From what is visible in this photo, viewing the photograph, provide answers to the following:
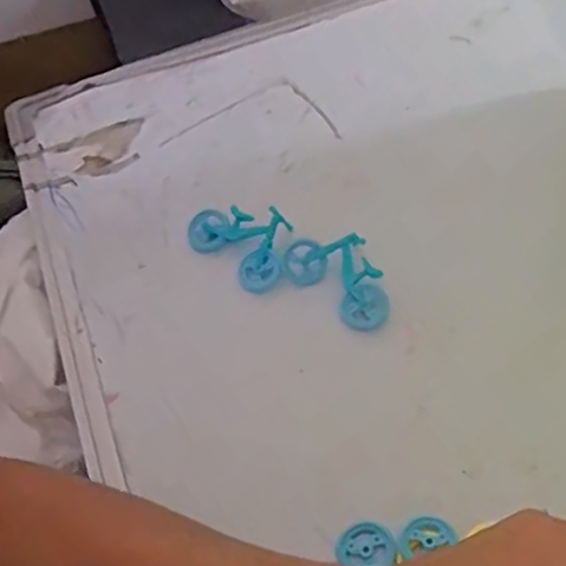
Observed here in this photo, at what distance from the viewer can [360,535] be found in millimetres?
343

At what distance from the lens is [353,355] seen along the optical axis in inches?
16.21

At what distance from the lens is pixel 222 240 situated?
0.46 metres

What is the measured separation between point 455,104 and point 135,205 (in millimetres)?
261

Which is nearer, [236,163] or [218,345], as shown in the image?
[218,345]

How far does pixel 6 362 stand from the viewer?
1.493ft

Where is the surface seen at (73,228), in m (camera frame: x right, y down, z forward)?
(-0.149, -0.040, 0.500)

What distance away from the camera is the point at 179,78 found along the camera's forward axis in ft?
1.89

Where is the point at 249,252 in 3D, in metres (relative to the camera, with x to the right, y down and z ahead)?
(-0.021, -0.021, 0.451)

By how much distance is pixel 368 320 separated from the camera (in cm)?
41.2

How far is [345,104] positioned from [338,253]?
16.0 centimetres

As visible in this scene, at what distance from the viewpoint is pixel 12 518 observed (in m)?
0.32

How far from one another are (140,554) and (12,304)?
24.2 centimetres

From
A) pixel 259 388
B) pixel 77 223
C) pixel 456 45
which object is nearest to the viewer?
pixel 259 388

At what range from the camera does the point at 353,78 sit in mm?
545

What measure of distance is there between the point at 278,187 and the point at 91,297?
14.9 centimetres

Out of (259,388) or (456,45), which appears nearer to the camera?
(259,388)

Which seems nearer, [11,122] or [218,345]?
[218,345]

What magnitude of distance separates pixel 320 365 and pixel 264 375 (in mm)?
35

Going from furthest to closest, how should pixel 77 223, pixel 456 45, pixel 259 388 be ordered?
pixel 456 45 > pixel 77 223 > pixel 259 388

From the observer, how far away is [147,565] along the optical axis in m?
0.28

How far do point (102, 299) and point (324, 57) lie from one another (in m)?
0.27

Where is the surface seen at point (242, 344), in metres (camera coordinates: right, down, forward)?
(-0.024, 0.038, 0.420)
